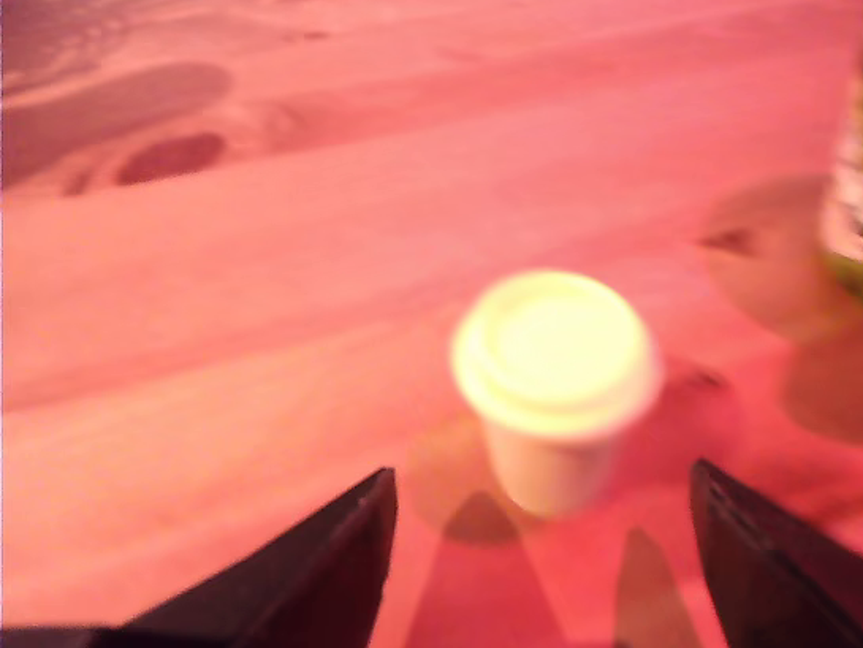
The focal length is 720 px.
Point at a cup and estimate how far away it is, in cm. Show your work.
Position in the image: (555, 357)
Edge pixels: (482, 419), (655, 347)
Span in pixels = √((655 − 482)² + (419 − 347)²) = 187 px
Real span ≈ 3.3 cm
Distance = focal length × real span / span in pixels = 720 × 3.3 / 187 = 12.7 cm
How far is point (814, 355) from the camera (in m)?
0.182
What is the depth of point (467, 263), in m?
0.210
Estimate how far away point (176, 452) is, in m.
0.165
